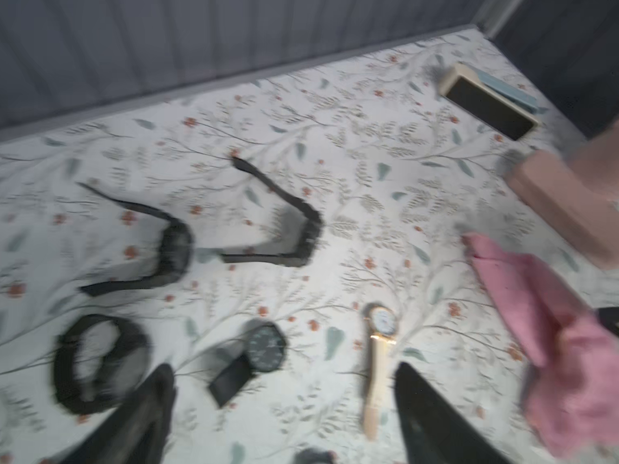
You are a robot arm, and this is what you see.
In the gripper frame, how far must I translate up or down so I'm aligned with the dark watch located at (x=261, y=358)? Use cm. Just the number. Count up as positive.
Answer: -13.6
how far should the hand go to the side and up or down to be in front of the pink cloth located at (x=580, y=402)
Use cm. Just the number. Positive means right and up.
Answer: 28.6, -17.2
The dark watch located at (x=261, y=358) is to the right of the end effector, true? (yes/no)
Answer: No.
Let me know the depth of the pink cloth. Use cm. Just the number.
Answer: 25.9
